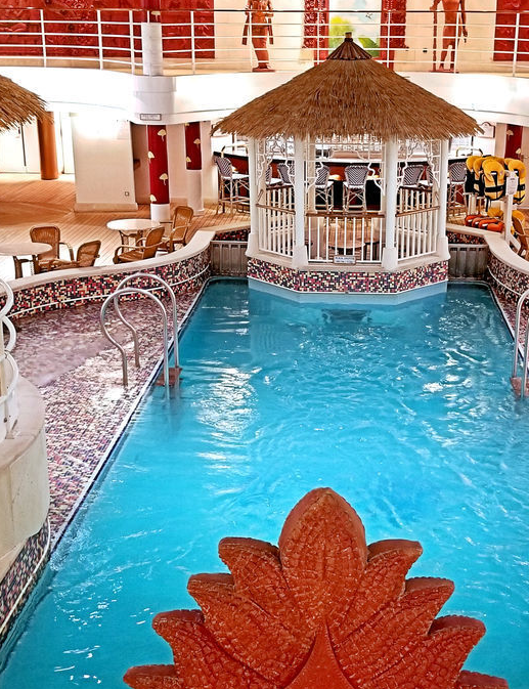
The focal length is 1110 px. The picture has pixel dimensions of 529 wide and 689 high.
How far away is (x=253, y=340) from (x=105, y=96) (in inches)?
266

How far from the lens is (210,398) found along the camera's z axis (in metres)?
10.2

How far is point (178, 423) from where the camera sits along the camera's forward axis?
957cm

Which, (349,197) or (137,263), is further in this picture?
(349,197)

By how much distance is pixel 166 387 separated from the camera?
1045cm

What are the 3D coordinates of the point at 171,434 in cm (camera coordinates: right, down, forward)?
(-78, 75, 931)

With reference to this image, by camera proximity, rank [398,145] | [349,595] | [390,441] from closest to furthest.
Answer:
[349,595] → [390,441] → [398,145]

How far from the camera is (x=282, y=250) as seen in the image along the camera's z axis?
47.5 feet

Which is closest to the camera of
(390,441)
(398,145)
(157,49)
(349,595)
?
(349,595)

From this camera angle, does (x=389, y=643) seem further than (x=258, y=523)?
No

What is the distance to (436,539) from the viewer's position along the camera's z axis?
24.3 feet

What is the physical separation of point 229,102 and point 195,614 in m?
15.0

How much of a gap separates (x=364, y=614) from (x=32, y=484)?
3.74 meters

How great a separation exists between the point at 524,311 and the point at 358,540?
32.9 ft

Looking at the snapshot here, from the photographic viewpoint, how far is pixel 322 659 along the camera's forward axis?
3289 mm

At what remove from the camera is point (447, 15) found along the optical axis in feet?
70.5

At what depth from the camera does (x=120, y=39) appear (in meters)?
23.1

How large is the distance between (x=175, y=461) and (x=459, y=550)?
252 centimetres

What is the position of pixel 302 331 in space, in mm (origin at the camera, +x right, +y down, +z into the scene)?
(430, -148, 12571)

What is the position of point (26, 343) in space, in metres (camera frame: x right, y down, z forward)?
(-2.47, -0.01, 11.64)

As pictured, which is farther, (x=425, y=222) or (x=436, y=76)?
(x=436, y=76)

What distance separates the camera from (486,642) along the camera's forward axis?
20.4 feet

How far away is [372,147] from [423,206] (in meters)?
4.05
